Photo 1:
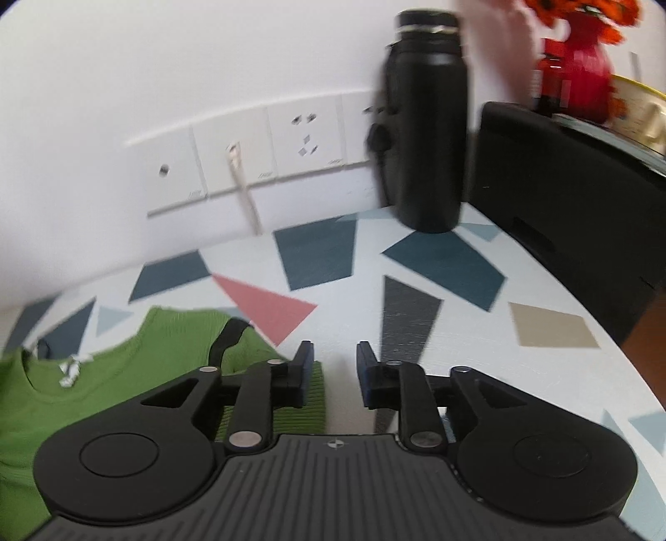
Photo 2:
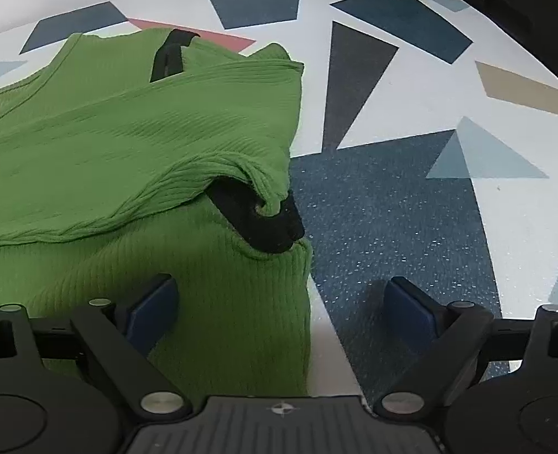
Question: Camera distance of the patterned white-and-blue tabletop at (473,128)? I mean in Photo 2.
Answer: around 22.7 cm

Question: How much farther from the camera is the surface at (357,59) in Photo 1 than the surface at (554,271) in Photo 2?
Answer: 12.0 cm

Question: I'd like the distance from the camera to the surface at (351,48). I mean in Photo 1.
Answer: around 27.8 cm

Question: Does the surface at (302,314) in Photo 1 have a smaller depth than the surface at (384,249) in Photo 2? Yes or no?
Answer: no

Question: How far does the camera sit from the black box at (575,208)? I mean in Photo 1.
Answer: around 23.5 cm

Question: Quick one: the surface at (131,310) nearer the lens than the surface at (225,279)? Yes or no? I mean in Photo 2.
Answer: yes

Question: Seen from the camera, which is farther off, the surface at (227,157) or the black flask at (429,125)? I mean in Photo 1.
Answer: the surface at (227,157)

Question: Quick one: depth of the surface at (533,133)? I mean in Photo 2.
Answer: around 22.8 cm

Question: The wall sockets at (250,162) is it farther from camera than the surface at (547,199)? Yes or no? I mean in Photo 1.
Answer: yes

